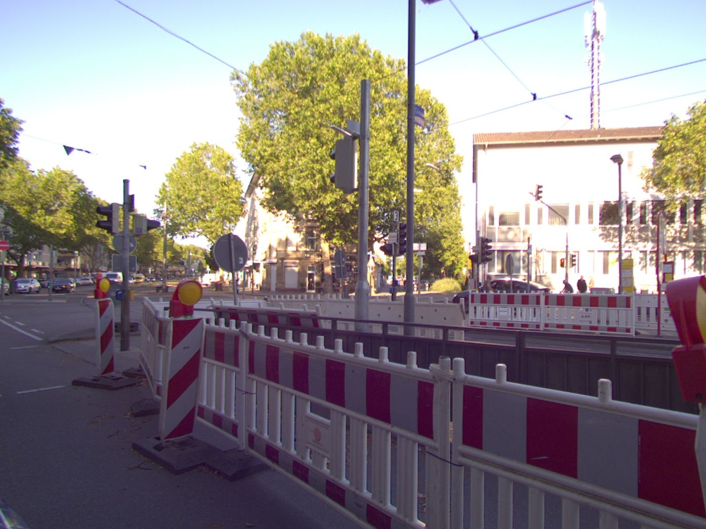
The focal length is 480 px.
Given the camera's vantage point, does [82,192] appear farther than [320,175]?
Yes

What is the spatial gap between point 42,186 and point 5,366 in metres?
69.1

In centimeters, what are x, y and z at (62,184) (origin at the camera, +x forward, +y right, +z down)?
(6756, -3949, -1068)

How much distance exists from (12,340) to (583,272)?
3541 centimetres

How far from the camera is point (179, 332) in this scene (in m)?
4.77

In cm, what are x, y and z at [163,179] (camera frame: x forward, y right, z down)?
(6342, -2439, -1069)

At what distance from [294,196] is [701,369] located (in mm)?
33224

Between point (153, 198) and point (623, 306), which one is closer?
point (623, 306)

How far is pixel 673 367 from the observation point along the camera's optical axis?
26.6ft

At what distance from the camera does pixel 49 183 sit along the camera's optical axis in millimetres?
67659

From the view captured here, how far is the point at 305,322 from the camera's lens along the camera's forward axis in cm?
563

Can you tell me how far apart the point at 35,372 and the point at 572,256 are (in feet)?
119

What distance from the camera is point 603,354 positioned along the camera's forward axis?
9468 millimetres

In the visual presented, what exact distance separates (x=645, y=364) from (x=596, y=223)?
31130 millimetres

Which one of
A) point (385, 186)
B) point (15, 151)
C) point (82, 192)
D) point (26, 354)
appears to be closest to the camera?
point (26, 354)

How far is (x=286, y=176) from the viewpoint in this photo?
39.0 metres

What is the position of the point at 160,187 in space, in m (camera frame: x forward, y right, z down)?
(66.22, -25.86, -10.14)

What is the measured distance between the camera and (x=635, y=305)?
1060cm

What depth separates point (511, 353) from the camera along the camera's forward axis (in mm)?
9726

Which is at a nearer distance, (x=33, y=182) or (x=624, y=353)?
(x=624, y=353)

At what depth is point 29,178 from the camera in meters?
66.2

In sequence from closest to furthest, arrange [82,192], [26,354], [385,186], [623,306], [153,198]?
[26,354], [623,306], [385,186], [153,198], [82,192]

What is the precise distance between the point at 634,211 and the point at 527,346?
101 feet
